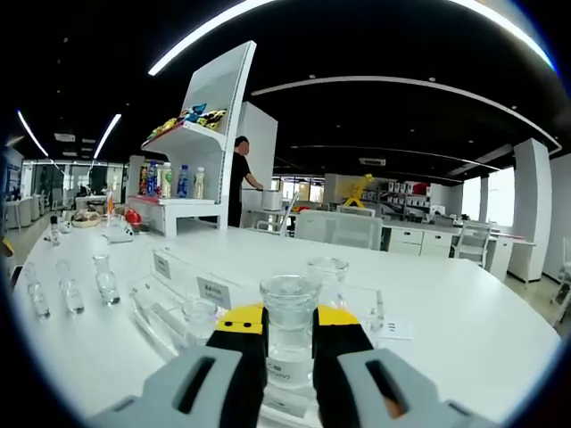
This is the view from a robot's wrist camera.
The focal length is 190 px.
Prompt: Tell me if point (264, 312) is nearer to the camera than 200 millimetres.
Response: yep

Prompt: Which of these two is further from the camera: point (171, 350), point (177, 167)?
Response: That would be point (177, 167).

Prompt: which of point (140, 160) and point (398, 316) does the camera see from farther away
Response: Point (140, 160), I'd say.

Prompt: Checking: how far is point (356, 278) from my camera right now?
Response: Roughly 490 millimetres from the viewpoint.

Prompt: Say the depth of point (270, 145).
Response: It's 3479 millimetres away.

